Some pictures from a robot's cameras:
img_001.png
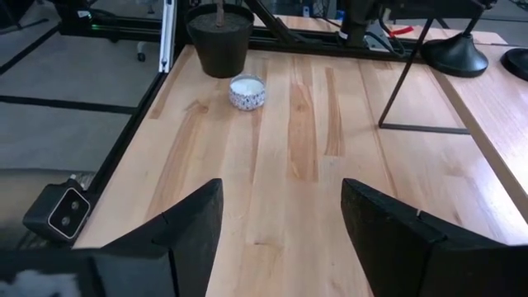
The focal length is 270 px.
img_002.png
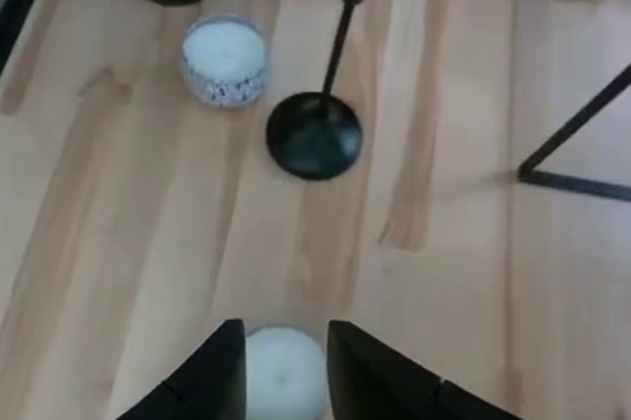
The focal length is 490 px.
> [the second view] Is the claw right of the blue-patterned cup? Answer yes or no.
yes
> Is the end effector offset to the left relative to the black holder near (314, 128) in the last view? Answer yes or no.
yes
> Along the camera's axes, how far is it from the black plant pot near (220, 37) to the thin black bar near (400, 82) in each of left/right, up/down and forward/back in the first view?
25.9 cm to the right, then 8.7 cm down, then 6.0 cm back
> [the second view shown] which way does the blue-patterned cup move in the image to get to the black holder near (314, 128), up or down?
down
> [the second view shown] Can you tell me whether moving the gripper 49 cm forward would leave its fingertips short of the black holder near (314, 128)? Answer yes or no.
no
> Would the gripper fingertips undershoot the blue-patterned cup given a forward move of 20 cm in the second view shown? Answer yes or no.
yes
